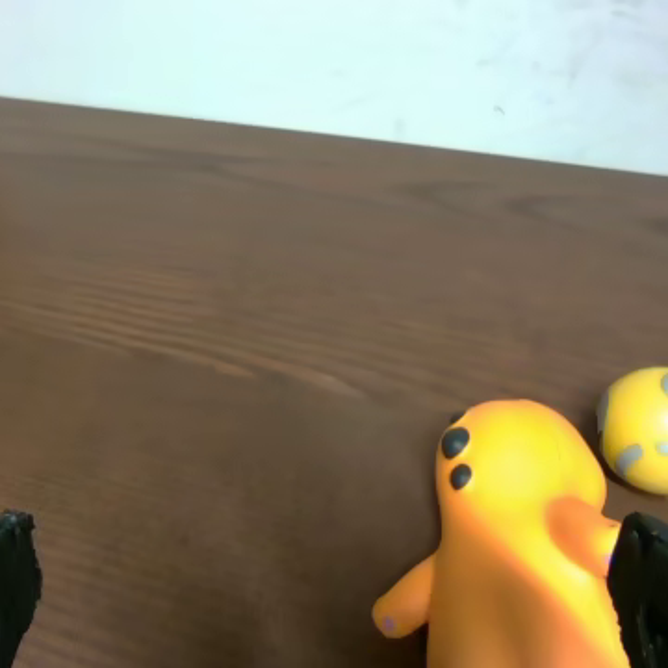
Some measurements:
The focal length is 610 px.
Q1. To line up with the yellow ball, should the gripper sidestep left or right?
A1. Right

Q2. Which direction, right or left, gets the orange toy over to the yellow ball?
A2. Right

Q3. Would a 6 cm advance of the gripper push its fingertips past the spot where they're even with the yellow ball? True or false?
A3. False

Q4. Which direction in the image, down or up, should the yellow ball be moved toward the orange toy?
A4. Down

